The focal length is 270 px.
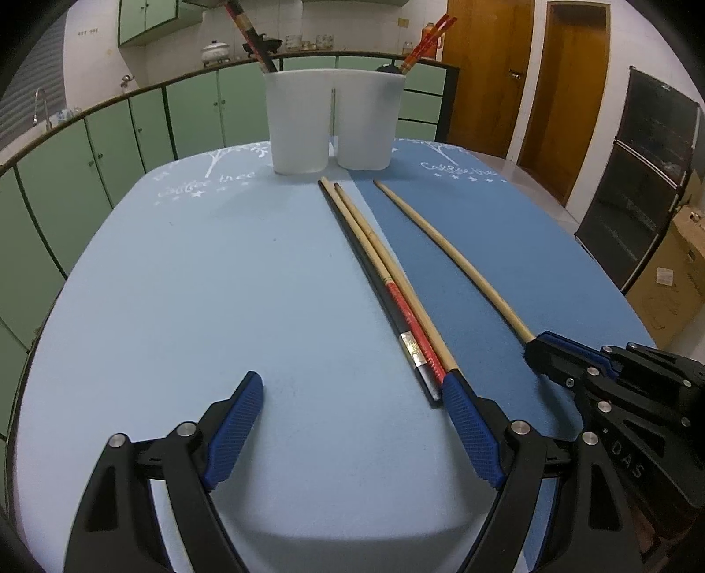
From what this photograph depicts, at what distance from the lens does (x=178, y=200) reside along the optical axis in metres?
0.241

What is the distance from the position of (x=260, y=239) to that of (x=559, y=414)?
235mm

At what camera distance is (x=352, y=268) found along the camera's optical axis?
0.581ft

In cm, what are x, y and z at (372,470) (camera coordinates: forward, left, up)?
(9.7, -0.9, -7.2)

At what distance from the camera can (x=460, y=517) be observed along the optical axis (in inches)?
3.16

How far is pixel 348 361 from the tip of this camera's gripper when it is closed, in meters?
0.004

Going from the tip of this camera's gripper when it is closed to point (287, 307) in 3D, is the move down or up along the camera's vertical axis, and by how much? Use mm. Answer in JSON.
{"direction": "up", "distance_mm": 30}

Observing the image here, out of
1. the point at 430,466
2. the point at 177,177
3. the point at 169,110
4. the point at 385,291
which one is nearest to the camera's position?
the point at 430,466

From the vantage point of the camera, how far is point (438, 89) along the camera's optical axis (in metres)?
1.369

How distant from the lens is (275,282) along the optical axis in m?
0.165

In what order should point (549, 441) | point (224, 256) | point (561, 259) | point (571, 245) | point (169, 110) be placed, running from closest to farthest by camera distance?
1. point (549, 441)
2. point (224, 256)
3. point (561, 259)
4. point (571, 245)
5. point (169, 110)

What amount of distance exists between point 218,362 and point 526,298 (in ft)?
0.672

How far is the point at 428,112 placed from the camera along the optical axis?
151.5 centimetres

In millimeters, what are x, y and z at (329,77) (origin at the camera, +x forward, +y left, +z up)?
(198, 22, 218)

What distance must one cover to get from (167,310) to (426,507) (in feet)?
0.591

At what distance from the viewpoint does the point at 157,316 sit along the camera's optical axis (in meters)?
0.142

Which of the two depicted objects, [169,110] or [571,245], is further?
[169,110]

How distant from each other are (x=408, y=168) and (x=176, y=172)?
327 mm

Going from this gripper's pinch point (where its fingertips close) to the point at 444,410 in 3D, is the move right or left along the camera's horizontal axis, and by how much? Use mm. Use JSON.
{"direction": "right", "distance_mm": 44}

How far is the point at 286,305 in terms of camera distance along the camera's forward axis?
0.153 metres

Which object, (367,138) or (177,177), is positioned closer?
(367,138)

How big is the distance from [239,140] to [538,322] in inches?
83.74

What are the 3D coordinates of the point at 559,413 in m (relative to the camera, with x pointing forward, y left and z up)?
(0.110, -0.118, -0.065)

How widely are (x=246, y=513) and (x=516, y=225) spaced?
0.315 metres

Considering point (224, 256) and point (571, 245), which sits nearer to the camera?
point (224, 256)

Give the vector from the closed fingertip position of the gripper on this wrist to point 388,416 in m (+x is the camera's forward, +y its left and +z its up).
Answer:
(-0.017, -0.017, -0.018)

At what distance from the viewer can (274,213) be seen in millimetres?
220
